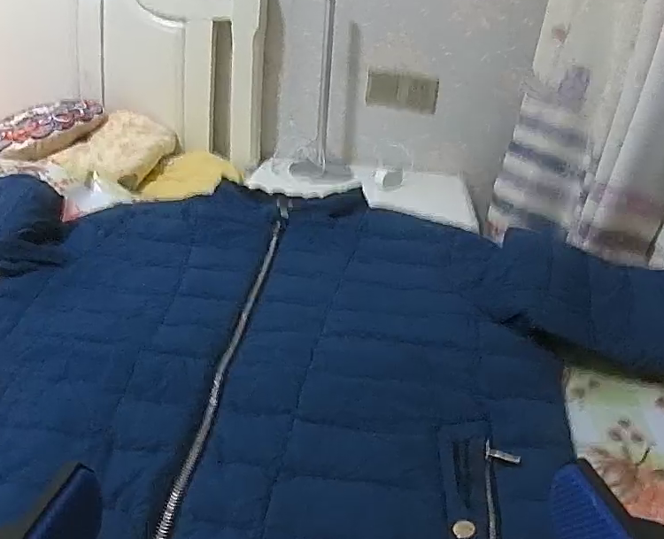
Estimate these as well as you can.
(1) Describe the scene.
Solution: A dark blue quilted jacket is spread out in the foreground, with its front zipper running down the middle. Behind it are some pillows or cushions, a pale panelled headboard and a white table with a stand on it. A patterned curtain hangs on the right.
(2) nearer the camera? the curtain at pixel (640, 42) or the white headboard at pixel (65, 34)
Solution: The curtain
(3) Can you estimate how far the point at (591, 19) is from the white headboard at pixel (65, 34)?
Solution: 133.0cm
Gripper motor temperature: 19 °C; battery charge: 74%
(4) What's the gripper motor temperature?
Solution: The gripper motor temperature is 19 °C.
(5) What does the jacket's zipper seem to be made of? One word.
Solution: Metal
